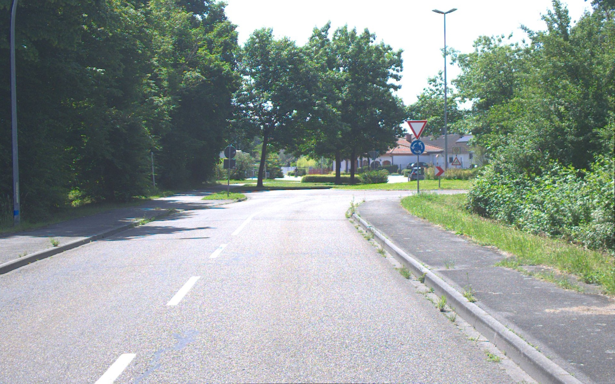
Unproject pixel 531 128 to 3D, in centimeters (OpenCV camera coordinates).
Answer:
(700, -184, 3399)

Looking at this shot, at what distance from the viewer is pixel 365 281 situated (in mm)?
14350

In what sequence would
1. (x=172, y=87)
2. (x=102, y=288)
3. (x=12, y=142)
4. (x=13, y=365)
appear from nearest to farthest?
1. (x=13, y=365)
2. (x=102, y=288)
3. (x=12, y=142)
4. (x=172, y=87)

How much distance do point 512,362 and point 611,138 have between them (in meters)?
23.7

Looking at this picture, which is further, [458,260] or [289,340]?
[458,260]

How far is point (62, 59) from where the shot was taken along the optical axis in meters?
32.0

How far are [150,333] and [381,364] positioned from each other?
252cm

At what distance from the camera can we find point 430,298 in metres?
12.5

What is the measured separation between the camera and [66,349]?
29.6 feet

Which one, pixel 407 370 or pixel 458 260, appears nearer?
pixel 407 370

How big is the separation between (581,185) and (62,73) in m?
14.9

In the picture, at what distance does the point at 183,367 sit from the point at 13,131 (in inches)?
957

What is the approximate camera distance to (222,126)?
67.2 meters

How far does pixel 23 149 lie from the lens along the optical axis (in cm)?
2654

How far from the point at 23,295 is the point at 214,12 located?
222 ft

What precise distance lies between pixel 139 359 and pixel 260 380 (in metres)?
1.33

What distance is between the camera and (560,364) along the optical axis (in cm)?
790

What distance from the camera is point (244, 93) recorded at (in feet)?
231

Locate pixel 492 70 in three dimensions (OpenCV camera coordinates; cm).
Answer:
(1357, -851, 7958)

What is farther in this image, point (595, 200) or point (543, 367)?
point (595, 200)

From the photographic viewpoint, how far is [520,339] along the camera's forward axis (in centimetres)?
897

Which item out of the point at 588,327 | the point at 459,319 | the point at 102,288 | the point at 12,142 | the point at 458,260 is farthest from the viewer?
the point at 12,142

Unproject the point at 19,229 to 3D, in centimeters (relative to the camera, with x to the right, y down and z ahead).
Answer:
(-660, 94, 2532)
